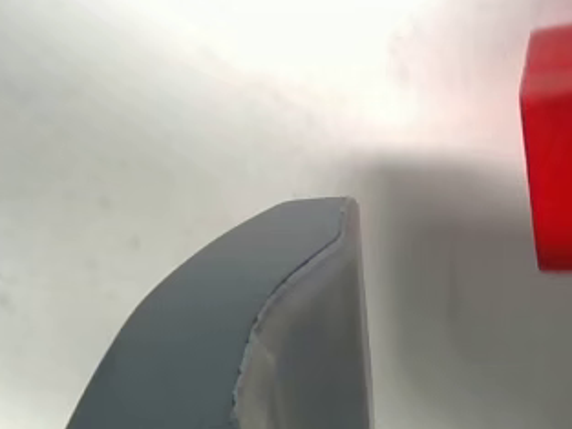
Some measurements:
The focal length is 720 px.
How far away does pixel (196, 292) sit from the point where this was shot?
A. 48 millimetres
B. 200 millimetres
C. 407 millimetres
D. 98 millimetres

D

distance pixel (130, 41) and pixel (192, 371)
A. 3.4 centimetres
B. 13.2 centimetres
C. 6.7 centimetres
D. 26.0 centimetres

B

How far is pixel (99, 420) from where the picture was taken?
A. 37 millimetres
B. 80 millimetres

B

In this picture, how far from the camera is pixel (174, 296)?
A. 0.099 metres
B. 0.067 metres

A

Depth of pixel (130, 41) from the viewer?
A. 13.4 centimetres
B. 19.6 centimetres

B

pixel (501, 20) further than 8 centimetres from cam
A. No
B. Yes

B

